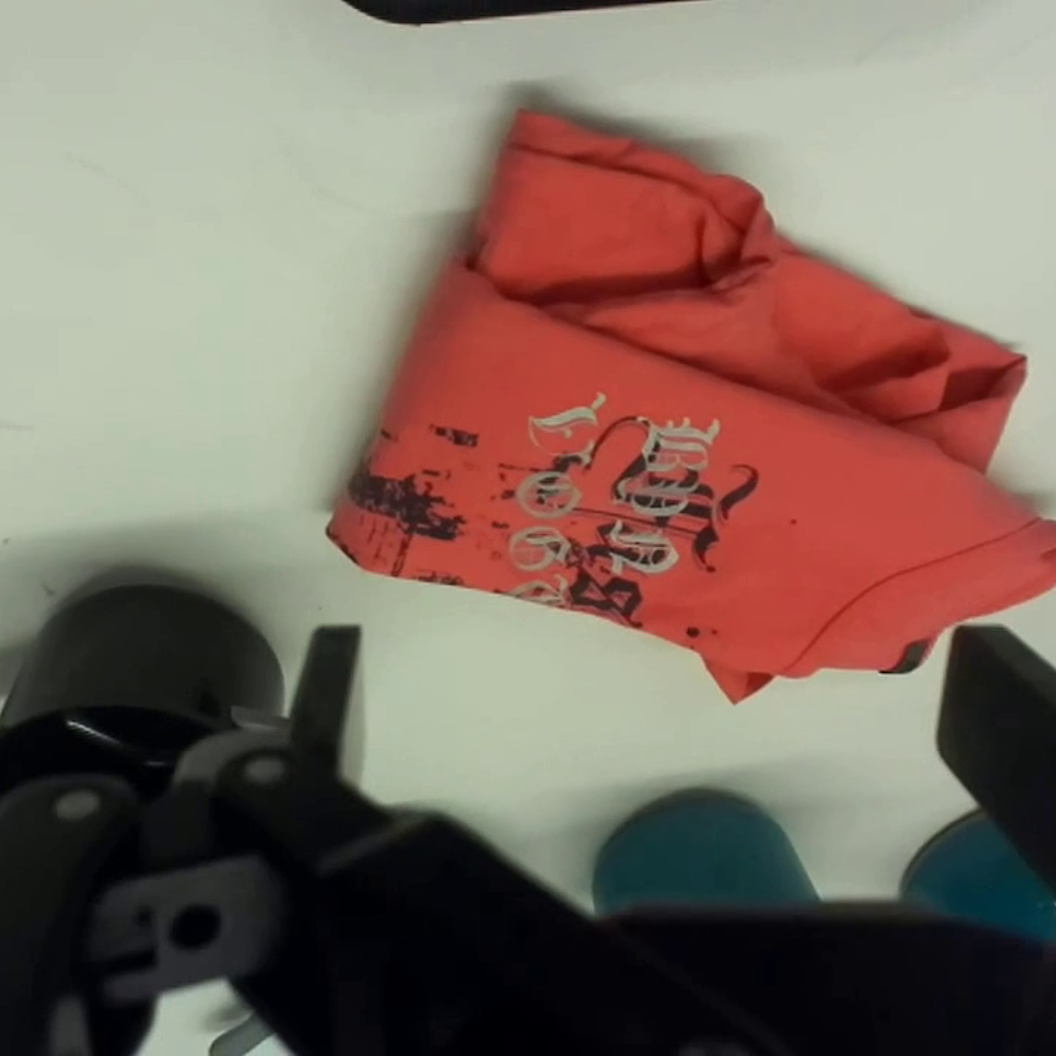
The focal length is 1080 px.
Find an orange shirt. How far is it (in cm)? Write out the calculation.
Pixel: (684, 449)
Endpoints: (669, 639), (805, 255)
Apparent size = sqrt((805 - 669)^2 + (639 - 255)^2) = 407 px
Actual size ≈ 15.6 cm
Depth = focal length * actual size / apparent size = 1080 * 15.6 / 407 = 41.4 cm
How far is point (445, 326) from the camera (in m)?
0.37
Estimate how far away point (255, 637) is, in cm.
45.5
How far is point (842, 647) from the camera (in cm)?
45.0
